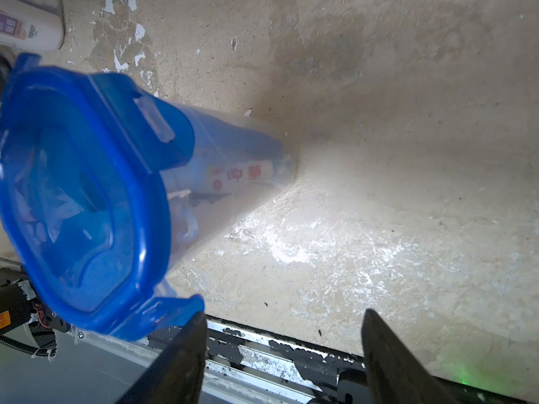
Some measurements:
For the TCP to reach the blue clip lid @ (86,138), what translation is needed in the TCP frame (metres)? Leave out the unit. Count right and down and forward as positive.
-0.059, -0.067, 0.008
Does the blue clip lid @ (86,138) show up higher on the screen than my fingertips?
yes
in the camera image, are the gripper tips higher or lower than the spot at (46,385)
higher
